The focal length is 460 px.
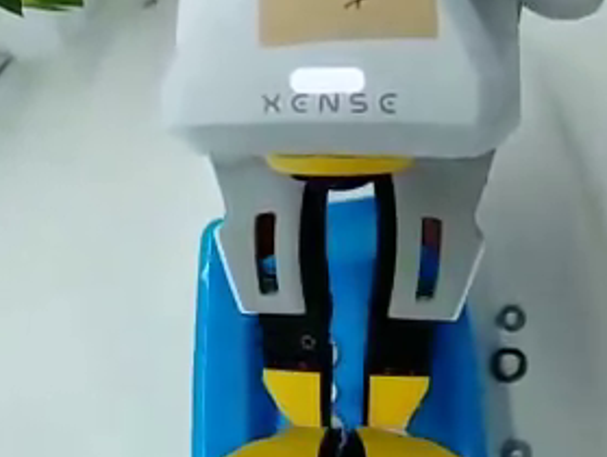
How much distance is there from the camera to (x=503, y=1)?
83 millimetres

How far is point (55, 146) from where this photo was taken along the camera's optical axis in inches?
14.88

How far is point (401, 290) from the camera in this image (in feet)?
0.466

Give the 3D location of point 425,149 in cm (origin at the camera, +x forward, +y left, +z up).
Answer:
(6.8, -1.9, 1.2)

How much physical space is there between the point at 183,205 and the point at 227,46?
254 mm

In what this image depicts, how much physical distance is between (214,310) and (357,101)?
0.169 m

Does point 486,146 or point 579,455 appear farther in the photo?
point 579,455

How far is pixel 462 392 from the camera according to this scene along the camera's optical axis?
0.558 ft

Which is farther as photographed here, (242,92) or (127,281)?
(127,281)

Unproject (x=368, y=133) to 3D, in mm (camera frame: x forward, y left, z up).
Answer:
(66, -9, 14)

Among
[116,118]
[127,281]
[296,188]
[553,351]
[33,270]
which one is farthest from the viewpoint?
[116,118]

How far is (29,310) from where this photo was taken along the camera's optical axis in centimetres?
29.7

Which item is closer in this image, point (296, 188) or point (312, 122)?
point (312, 122)

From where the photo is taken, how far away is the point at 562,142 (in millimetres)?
268

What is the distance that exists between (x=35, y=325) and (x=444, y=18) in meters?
0.331

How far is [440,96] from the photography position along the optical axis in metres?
0.061

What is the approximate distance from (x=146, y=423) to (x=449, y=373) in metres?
0.172

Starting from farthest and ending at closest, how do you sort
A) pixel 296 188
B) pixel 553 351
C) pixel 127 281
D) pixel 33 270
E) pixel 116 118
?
1. pixel 116 118
2. pixel 33 270
3. pixel 127 281
4. pixel 553 351
5. pixel 296 188

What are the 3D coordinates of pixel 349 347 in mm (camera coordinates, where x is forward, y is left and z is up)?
(235, -23, -62)

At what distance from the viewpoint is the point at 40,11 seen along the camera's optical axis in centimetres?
43.6

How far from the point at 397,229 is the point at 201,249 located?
11.6 cm

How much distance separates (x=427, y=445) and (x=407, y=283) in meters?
0.056

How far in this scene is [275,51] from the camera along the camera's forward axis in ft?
0.208
